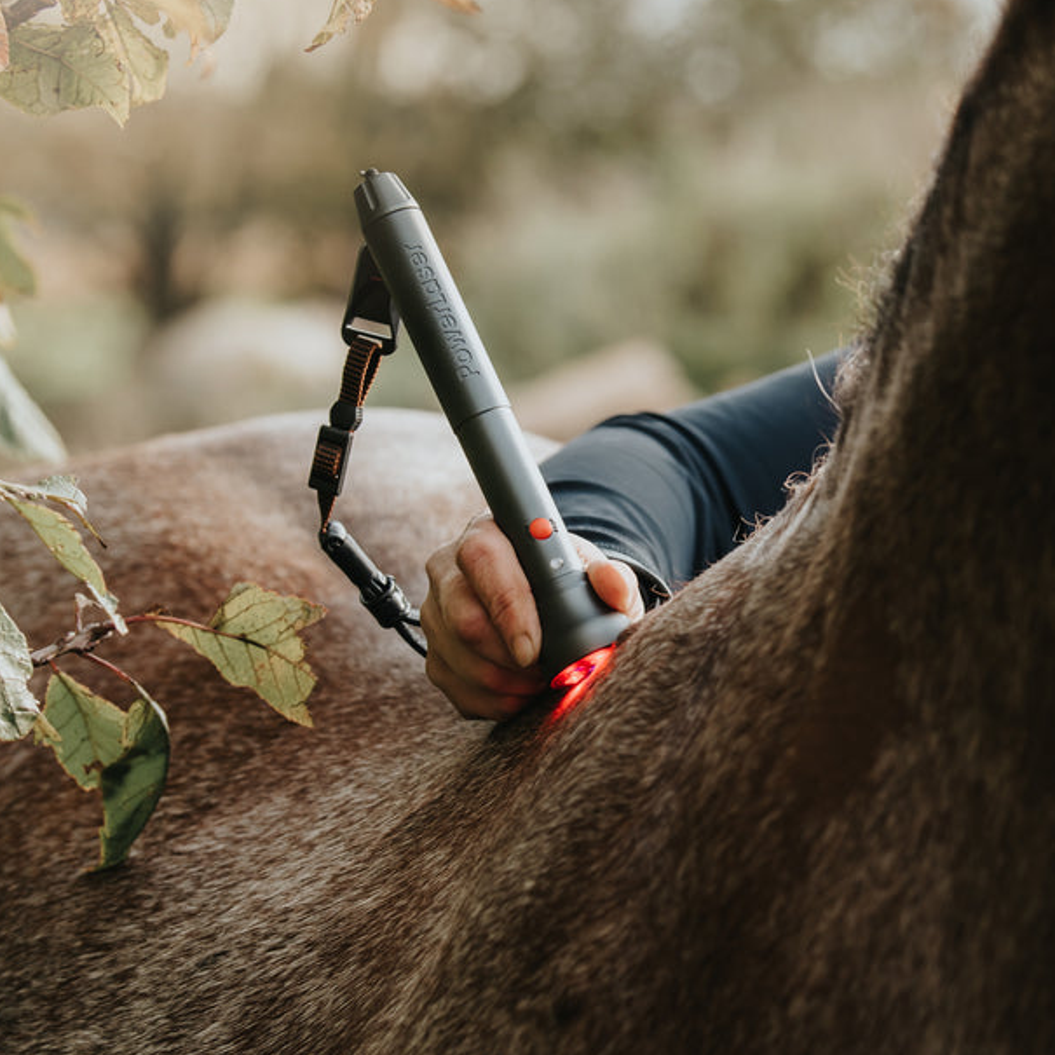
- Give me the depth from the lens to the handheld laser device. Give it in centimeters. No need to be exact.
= 89
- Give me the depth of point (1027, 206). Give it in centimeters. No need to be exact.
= 63
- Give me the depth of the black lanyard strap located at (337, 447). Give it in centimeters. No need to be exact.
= 95
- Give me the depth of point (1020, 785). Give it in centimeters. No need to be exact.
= 64
